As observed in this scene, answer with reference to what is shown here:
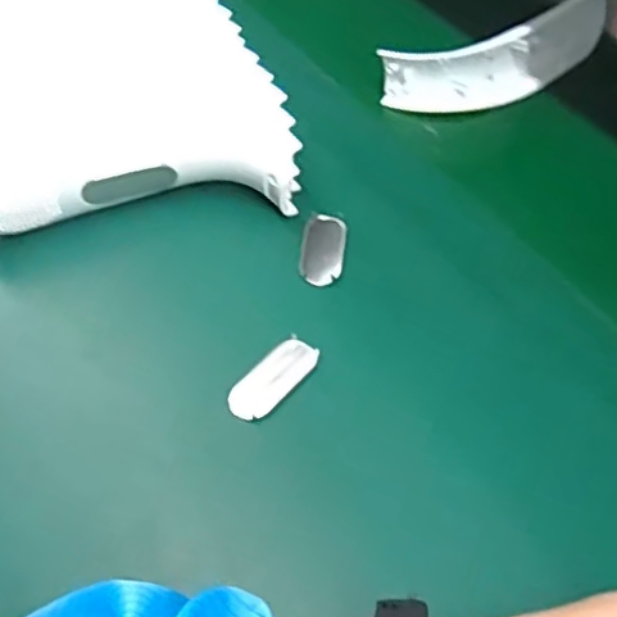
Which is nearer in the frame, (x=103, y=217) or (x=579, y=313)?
(x=579, y=313)

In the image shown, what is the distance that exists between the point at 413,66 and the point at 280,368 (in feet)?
0.930

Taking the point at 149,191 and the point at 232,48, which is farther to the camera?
the point at 232,48

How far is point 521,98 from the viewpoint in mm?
613

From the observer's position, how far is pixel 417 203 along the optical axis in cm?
50.4

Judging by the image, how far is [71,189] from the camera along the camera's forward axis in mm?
499

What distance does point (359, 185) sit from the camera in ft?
1.662

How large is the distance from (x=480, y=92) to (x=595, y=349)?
0.840 ft

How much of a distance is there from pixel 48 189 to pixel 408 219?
227mm

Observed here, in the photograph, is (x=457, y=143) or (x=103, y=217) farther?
(x=457, y=143)

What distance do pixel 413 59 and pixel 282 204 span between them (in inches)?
6.60

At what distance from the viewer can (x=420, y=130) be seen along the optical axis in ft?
2.057

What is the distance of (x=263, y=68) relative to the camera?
55.2 centimetres

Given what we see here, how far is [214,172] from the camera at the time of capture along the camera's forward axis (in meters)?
0.509

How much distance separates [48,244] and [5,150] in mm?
62

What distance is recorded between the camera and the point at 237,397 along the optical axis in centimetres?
41.6

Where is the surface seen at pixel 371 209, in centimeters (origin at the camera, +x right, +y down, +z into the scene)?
(4.1, -6.4, 50.1)

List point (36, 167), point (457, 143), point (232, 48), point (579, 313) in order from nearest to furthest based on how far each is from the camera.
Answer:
1. point (579, 313)
2. point (36, 167)
3. point (232, 48)
4. point (457, 143)

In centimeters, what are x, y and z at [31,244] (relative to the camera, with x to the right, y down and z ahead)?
(-17.7, -4.0, 50.9)

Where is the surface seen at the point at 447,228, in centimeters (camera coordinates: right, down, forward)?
(8.9, -5.1, 49.3)

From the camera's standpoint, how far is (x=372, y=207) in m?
0.502

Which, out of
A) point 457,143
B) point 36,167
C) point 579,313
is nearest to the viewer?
point 579,313
